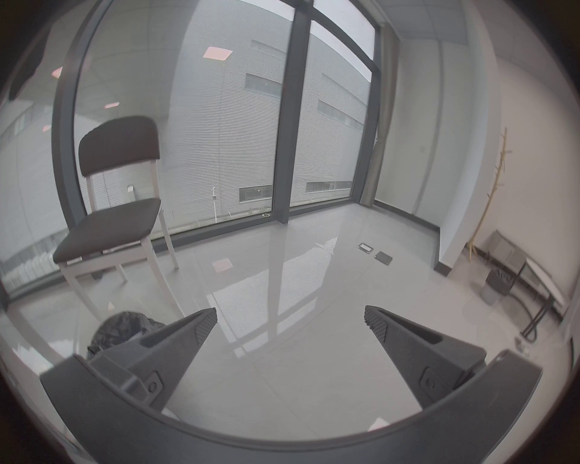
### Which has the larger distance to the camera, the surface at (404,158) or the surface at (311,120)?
The surface at (404,158)

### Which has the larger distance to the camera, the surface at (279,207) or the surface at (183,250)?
The surface at (279,207)

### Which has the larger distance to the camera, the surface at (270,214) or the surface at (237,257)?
The surface at (270,214)

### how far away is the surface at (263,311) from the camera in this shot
~0.615 meters

